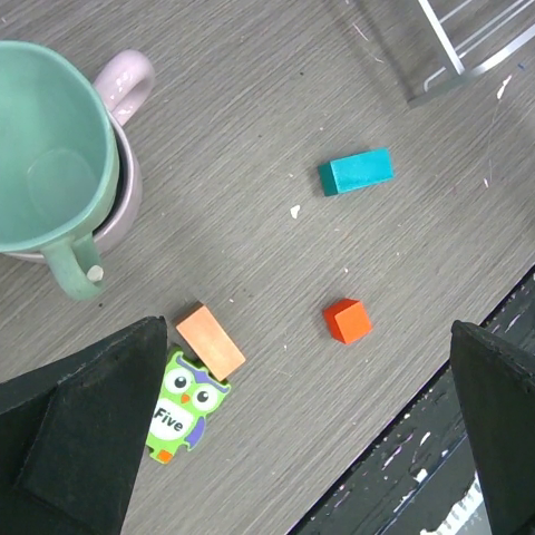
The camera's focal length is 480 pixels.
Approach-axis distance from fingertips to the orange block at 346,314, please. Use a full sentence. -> Ignoring sideways offset, the orange block at 346,314 is ahead of the fingertips along the approach axis by 126 millimeters.
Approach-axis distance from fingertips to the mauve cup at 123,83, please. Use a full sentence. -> Ignoring sideways offset, the mauve cup at 123,83 is ahead of the fingertips along the approach axis by 155 millimeters.
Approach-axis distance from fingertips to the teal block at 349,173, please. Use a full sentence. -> Ignoring sideways offset, the teal block at 349,173 is ahead of the fingertips along the approach axis by 203 millimeters.
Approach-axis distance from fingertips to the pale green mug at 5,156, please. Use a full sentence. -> Ignoring sideways offset, the pale green mug at 5,156 is ahead of the fingertips along the approach axis by 115 millimeters.
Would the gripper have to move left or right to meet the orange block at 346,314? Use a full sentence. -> The orange block at 346,314 is positioned to the gripper's right.
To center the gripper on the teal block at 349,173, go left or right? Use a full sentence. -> To center on the teal block at 349,173, the arm must translate right.
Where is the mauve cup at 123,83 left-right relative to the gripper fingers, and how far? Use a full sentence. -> To line the gripper up with the mauve cup at 123,83, it needs to move 98 millimeters left.
